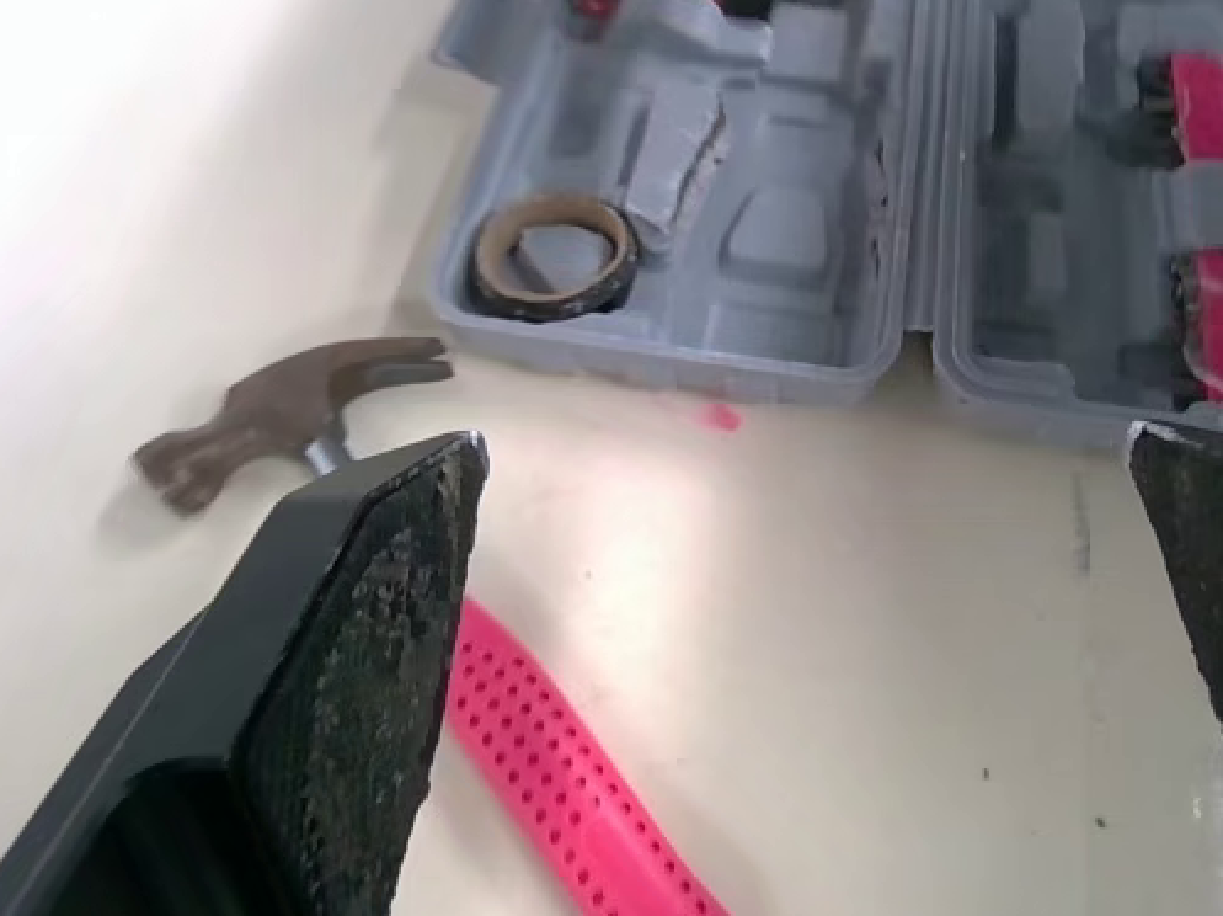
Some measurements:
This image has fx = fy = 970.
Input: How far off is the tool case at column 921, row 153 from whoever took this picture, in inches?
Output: 10.4 in
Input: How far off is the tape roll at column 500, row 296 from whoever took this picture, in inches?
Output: 9.2 in
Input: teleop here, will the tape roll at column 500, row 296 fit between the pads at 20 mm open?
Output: No
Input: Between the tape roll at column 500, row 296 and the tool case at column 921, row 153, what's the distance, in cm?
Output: 12.0 cm
